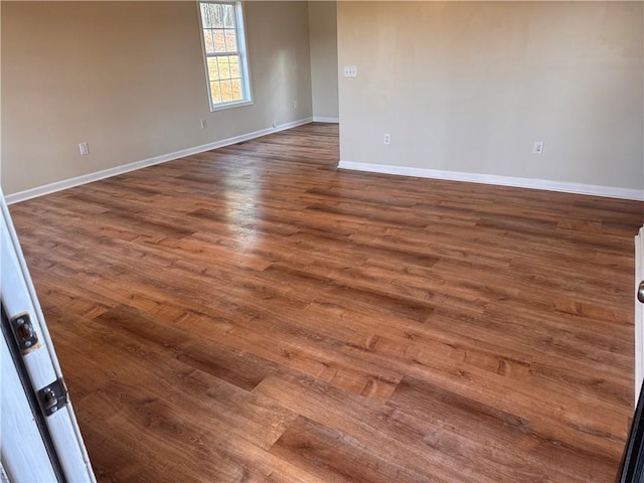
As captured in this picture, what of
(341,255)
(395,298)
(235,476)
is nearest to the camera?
(235,476)

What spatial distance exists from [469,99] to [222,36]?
4.06 m

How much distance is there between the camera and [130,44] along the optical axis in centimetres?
529

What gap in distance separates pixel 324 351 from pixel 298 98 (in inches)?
277

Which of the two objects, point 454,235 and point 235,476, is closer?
point 235,476

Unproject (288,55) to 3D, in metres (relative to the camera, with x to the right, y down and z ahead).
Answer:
(-0.59, -3.28, 7.84)

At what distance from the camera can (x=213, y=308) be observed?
2490 millimetres

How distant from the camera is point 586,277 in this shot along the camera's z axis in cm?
268

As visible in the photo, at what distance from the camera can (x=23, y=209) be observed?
169 inches

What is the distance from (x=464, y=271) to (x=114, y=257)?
2.42 meters

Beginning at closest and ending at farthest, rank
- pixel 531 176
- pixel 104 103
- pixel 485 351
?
pixel 485 351, pixel 531 176, pixel 104 103

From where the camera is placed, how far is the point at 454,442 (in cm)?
161

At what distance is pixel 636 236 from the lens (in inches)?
123

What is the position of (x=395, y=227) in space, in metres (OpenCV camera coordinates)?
(0.59, -0.11, 3.53)

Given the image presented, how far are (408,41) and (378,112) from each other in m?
0.76

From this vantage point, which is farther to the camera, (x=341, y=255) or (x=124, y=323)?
(x=341, y=255)

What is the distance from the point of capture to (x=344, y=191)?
14.7ft

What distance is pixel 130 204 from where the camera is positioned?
14.1 ft

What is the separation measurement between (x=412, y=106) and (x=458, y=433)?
3722mm

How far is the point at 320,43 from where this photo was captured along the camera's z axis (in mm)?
8195

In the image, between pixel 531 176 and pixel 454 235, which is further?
pixel 531 176

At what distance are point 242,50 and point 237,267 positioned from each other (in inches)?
201

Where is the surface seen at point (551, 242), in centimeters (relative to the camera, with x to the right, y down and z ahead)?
(164, 0, 317)
